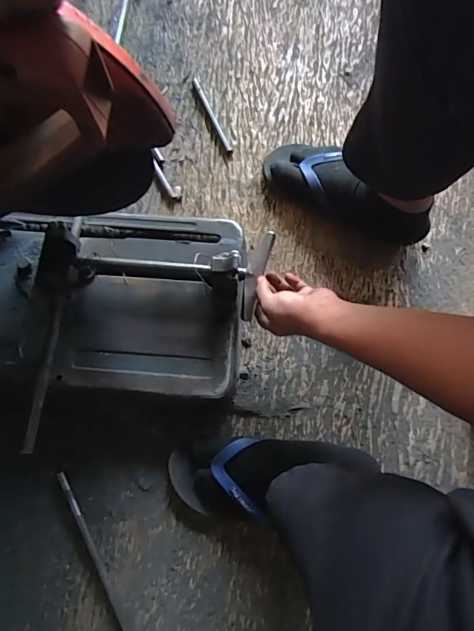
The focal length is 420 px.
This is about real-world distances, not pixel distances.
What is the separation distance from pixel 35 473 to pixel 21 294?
0.25m

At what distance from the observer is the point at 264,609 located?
547 mm

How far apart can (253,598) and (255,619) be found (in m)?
0.02

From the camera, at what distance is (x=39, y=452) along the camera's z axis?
0.57 meters

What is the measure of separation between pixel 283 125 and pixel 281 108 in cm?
3.2

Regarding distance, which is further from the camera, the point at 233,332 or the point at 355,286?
the point at 355,286

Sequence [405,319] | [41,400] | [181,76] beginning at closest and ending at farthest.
[405,319]
[41,400]
[181,76]

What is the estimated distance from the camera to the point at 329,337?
43.2cm

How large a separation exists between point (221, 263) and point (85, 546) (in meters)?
0.42

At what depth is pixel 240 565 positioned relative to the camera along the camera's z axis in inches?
22.07

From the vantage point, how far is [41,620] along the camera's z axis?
0.55 meters

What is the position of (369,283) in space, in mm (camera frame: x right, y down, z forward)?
(204, -50, 652)

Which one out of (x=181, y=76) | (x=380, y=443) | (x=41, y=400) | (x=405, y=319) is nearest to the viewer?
(x=405, y=319)

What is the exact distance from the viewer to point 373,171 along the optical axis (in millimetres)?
451

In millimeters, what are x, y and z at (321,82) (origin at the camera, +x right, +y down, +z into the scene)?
(147, -407, 738)

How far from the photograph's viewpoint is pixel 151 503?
57.6cm

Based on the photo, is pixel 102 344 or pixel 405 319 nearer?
pixel 405 319

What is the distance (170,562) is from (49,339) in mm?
337

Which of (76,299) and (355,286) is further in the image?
(355,286)

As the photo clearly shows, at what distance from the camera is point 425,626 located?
7.09 inches

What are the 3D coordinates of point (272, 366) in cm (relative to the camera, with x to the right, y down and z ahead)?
(5.2, 7.5, 62.2)

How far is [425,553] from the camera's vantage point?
8.54 inches
